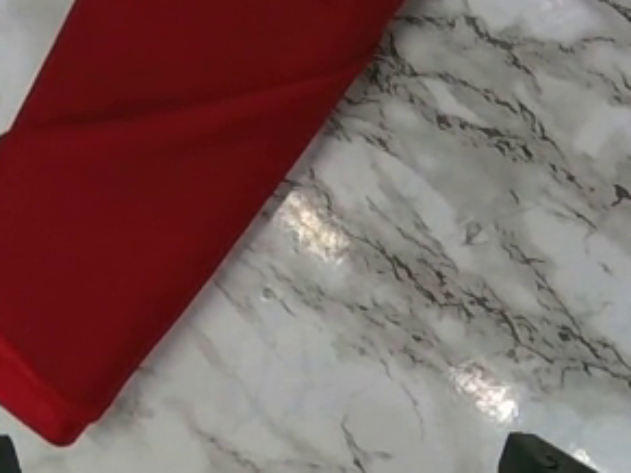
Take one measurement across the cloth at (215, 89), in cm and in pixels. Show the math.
Actual size: about 8.5 cm
Opposite edges: (76, 1), (305, 146)
Size in the image = sqrt((305 - 76)^2 + (146 - 1)^2) = 271 px
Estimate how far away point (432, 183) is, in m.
0.256
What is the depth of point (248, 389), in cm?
29.7
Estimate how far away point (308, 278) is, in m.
0.278
